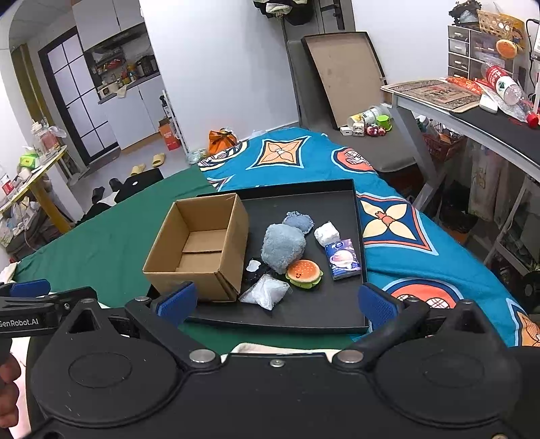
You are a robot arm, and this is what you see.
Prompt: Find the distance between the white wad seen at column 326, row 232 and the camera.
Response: 18.6in

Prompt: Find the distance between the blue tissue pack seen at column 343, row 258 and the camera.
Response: 16.9in

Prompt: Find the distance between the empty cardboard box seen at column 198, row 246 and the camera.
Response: 21.2in

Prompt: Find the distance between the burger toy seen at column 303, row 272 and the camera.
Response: 16.4in

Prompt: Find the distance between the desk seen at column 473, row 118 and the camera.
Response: 12.6in

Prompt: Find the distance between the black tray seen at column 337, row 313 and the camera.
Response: 15.0in

